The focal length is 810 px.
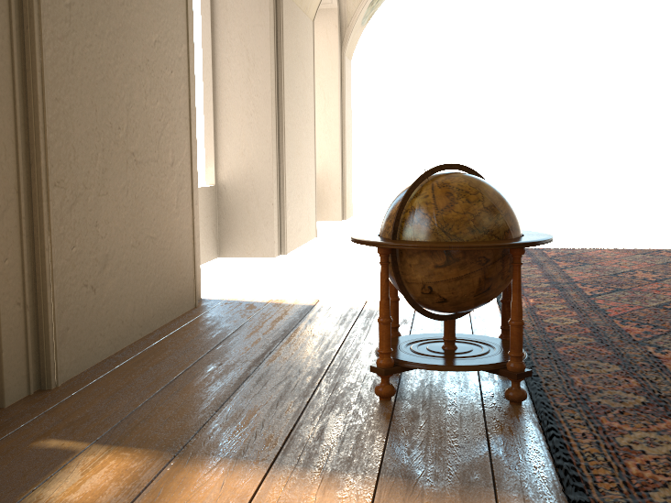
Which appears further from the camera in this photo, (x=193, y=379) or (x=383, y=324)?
(x=193, y=379)

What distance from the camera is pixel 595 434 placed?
14.1ft

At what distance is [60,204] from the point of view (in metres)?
5.40

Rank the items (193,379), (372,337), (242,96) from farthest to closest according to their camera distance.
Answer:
1. (242,96)
2. (372,337)
3. (193,379)

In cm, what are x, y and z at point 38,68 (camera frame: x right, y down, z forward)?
(-189, -116, 508)

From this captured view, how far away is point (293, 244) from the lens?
45.0ft

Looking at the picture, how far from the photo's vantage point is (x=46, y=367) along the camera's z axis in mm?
5277

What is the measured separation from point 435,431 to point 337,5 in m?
16.9

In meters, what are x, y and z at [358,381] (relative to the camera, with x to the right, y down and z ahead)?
(0.15, 0.87, 5.46)

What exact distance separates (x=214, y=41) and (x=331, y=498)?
1000cm

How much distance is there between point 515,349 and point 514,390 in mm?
249

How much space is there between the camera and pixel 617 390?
511cm

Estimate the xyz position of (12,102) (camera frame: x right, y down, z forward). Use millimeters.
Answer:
(-2000, -925, 4950)

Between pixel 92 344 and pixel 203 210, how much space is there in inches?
243

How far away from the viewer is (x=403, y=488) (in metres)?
3.66

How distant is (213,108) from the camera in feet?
40.8

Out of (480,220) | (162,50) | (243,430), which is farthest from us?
(162,50)

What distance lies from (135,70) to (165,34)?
34.8 inches

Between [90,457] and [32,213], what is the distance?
1.85 metres

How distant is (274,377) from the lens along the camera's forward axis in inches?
219

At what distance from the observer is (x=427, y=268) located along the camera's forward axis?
490 centimetres

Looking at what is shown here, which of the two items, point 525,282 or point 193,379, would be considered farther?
point 525,282

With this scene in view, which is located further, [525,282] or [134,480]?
[525,282]
